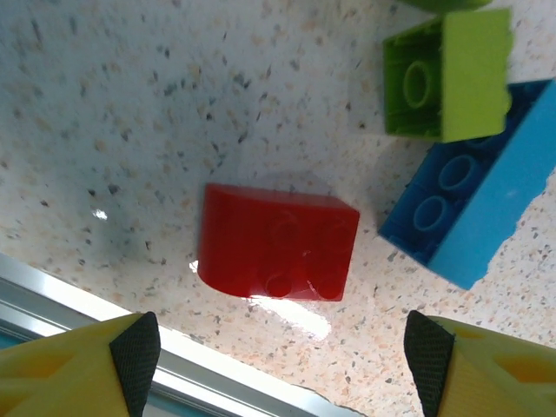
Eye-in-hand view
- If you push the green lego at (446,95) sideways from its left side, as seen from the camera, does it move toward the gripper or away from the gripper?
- Away from the gripper
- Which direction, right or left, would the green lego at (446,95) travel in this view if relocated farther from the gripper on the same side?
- Right
